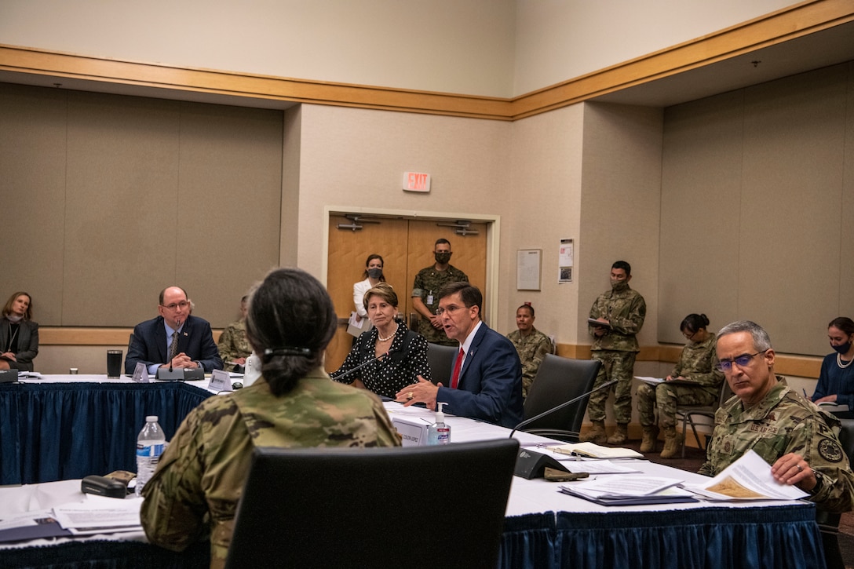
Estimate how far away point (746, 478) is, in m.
2.402
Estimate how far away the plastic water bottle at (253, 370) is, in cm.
416.8
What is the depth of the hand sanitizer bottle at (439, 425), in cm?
294.9
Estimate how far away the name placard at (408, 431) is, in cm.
312.5
